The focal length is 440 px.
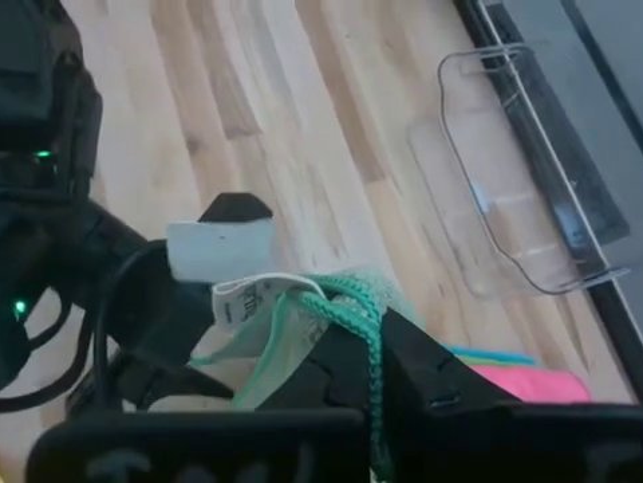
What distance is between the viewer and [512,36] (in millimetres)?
591

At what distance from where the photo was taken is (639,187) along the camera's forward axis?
180.0cm

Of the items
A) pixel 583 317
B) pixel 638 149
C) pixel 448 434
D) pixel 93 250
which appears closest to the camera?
pixel 448 434

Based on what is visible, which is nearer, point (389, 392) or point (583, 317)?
point (389, 392)

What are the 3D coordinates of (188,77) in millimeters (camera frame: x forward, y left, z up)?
(486, 149, 183)

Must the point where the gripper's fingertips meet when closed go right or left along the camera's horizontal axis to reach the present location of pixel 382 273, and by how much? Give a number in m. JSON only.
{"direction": "right", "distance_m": 0.055}

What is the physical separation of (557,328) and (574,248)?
0.332 ft

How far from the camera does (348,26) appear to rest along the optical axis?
554 millimetres

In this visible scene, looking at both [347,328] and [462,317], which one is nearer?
[347,328]

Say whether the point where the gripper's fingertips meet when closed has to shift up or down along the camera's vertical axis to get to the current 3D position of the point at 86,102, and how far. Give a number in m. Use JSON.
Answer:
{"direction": "up", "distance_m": 0.086}

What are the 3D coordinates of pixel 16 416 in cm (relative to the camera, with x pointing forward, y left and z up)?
(36.0, 25.5, -14.6)

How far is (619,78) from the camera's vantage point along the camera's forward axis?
195.7 centimetres

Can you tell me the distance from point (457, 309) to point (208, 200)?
0.952 ft

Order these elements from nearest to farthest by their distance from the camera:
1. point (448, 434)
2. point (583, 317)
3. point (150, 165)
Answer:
1. point (448, 434)
2. point (150, 165)
3. point (583, 317)

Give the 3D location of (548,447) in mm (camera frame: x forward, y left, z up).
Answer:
(36, -19, -17)

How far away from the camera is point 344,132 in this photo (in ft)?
1.668

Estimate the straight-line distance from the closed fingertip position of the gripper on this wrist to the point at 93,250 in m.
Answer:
0.188

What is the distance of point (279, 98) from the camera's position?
0.503m

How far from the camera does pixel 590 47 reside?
197.0 centimetres

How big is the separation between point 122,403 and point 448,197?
39.7cm

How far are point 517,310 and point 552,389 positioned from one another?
10.4cm

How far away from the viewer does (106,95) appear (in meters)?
0.459

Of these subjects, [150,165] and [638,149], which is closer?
[150,165]

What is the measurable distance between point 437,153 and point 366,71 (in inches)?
5.28

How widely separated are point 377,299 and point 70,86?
0.599 feet

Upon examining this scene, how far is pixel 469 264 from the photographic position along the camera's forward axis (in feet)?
1.618

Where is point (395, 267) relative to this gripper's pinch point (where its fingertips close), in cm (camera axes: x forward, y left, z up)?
(36.4, -7.0, -0.9)
